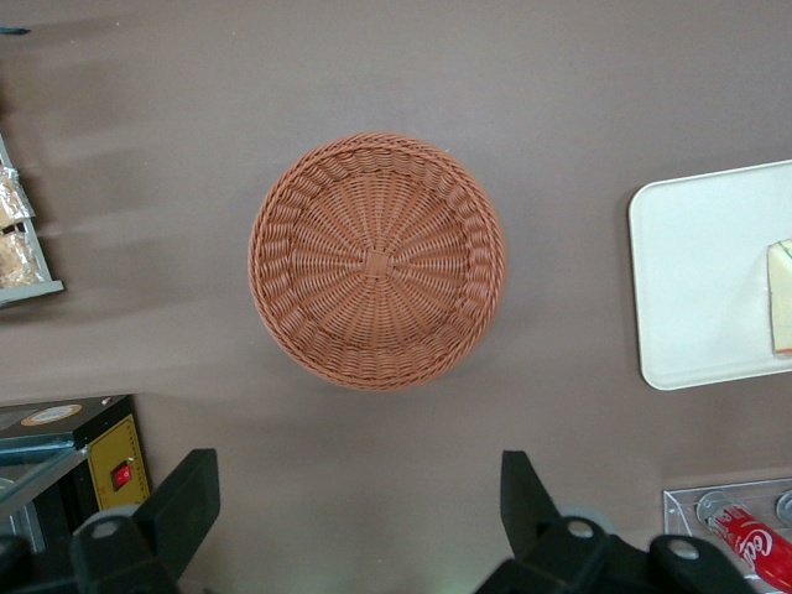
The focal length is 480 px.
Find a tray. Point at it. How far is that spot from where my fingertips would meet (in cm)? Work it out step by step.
Where the fingertips would meet: at (363, 457), depth ≈ 16.3 cm
Tray: at (694, 285), depth ≈ 60.0 cm
Forward = object depth - fingertip depth = 60.0 - 16.3 = 43.7 cm
Right of the fingertips ≈ 38.4 cm
Down from the fingertips ≈ -7.5 cm
Distance = √(forward² + right² + down²) = √(43.7² + 38.4² + (-7.5)²) = 58.7 cm
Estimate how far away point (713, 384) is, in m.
0.625
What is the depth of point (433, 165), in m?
0.532
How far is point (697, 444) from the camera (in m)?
0.640
